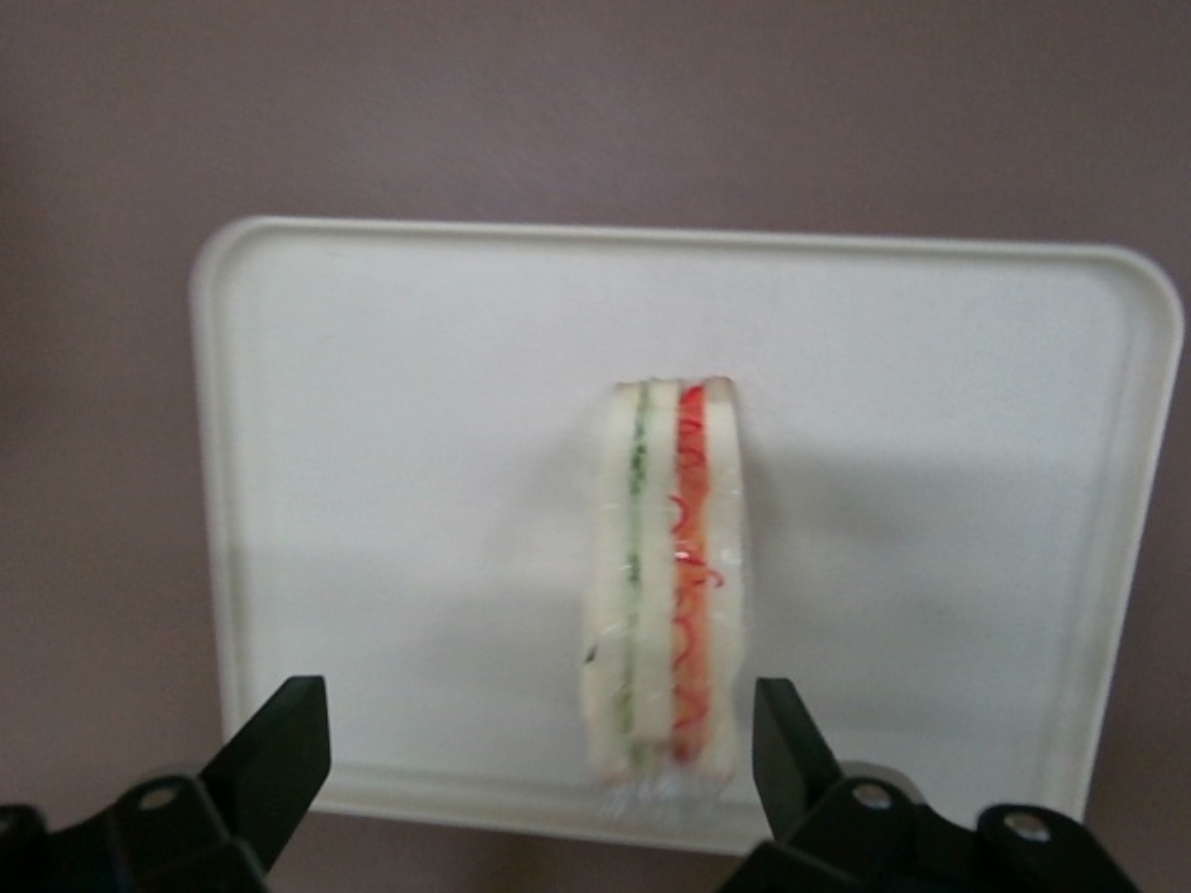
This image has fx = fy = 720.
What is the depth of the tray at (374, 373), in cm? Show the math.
Physical span ≈ 39.8 cm
Edge pixels: (209, 525), (1136, 558)
Apparent span = √((1136 - 209)² + (558 - 525)²) = 928 px
Distance from the camera = focal length × physical span / apparent span = 720 × 39.8 / 928 = 30.9 cm
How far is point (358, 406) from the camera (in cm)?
30.9
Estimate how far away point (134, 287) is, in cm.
31.1
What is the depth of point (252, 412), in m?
0.314
